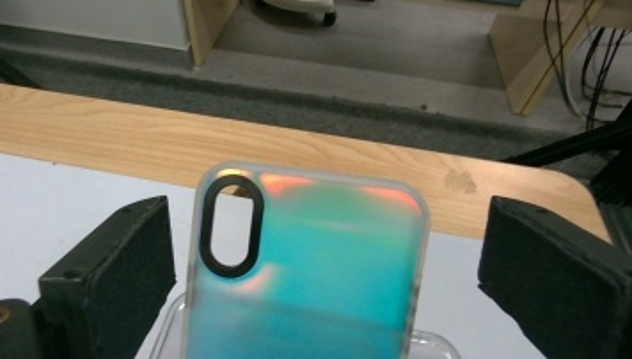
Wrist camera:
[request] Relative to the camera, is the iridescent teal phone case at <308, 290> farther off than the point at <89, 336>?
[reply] Yes
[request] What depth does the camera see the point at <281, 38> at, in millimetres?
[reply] Approx. 1603mm
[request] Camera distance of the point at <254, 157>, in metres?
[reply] Approx. 0.308m
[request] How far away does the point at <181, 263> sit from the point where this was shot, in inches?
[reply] Approx. 8.6in
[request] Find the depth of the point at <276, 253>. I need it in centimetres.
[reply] Approx. 11.8cm
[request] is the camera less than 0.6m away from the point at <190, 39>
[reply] No
